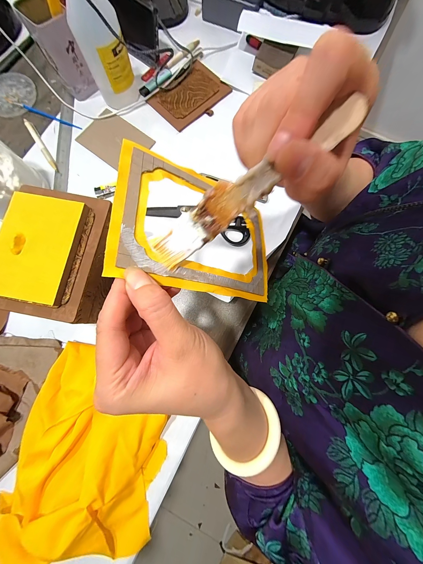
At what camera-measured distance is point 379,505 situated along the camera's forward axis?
0.135 m

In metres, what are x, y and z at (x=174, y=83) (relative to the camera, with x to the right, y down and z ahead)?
(-0.080, -0.426, 0.445)

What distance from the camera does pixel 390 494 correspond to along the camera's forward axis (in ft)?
0.441

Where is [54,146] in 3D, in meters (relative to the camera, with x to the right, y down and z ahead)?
(-0.323, -0.278, 0.427)

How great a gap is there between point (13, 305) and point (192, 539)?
120.9cm

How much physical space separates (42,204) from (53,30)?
1.099 feet

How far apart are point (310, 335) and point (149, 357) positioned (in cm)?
17.4

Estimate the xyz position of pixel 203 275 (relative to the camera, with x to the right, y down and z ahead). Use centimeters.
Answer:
(-0.6, -0.5, 16.4)

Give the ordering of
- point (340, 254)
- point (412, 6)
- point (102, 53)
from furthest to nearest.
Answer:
1. point (412, 6)
2. point (102, 53)
3. point (340, 254)

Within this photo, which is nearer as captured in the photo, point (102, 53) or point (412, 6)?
point (102, 53)

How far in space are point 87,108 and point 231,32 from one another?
0.385 meters

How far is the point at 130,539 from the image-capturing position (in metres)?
0.299

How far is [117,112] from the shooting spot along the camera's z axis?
438 millimetres

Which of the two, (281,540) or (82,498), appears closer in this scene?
(281,540)

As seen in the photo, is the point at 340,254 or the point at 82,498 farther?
the point at 82,498

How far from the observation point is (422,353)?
0.465 ft

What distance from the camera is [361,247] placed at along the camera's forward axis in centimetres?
21.7

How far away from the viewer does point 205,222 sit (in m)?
0.137

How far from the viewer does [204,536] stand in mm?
870

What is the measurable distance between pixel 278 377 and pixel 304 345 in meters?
0.046

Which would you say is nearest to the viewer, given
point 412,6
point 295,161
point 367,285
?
point 295,161

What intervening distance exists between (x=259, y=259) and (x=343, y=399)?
0.138 m

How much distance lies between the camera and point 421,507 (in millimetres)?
123
